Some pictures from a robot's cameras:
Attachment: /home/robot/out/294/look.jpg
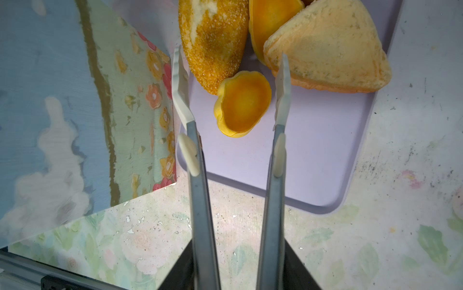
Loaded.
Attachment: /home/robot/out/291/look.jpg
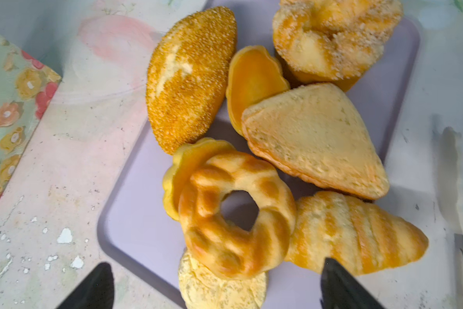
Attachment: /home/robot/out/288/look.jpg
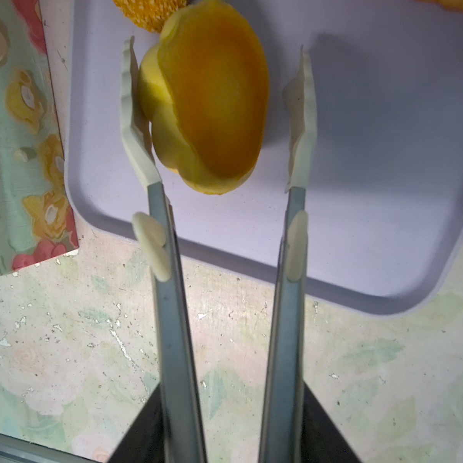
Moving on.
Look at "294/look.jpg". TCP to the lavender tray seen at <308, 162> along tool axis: 14.8cm.
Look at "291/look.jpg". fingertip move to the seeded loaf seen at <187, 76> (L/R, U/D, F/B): Left by 2.3cm, up by 0.2cm and forward by 21.1cm.
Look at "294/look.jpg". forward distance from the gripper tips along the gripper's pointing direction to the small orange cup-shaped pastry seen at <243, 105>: 15.3cm.
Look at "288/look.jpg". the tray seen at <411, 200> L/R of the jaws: Right.
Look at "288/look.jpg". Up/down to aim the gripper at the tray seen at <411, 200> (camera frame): Up.
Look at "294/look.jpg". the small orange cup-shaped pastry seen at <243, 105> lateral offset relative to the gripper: Right by 1.3cm.
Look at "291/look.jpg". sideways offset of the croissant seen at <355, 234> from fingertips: Right by 12.2cm.
